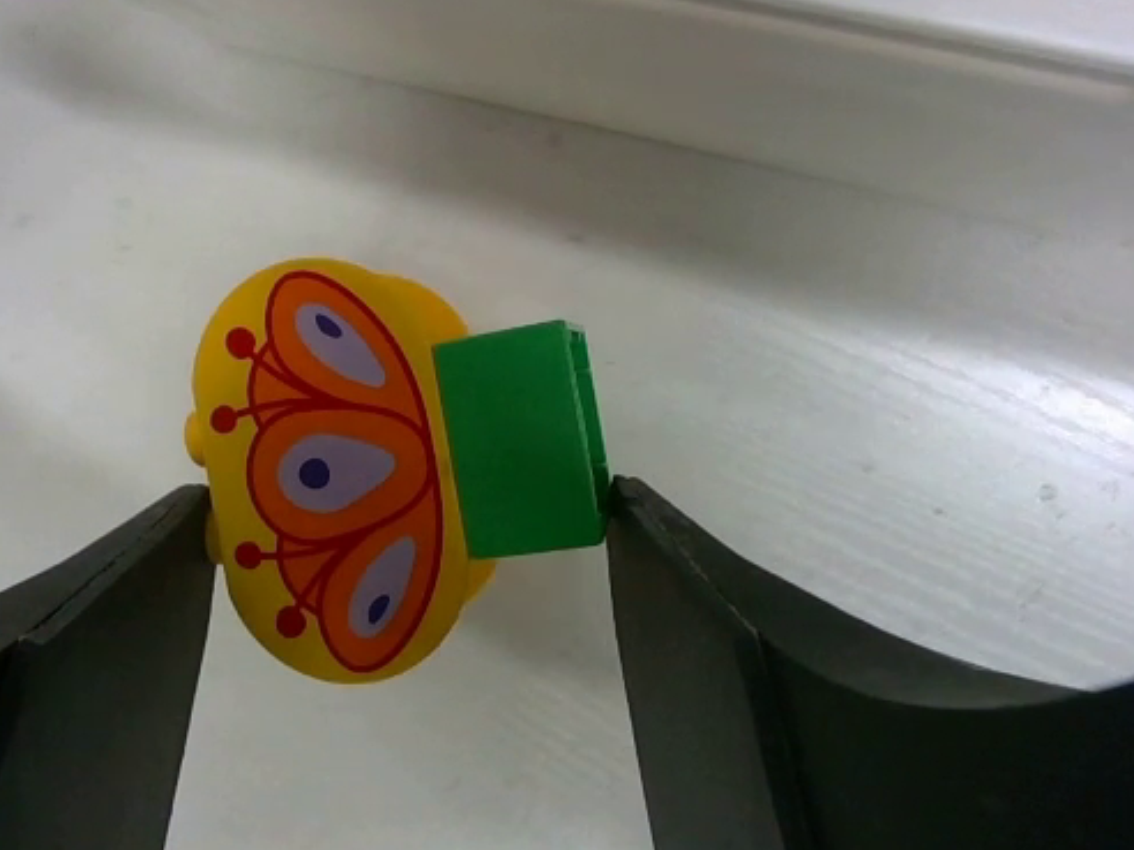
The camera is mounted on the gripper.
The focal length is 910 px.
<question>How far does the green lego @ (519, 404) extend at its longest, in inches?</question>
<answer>approximately 1.2 in</answer>
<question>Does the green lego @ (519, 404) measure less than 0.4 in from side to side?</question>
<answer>no</answer>
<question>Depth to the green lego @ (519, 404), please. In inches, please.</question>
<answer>approximately 5.0 in</answer>
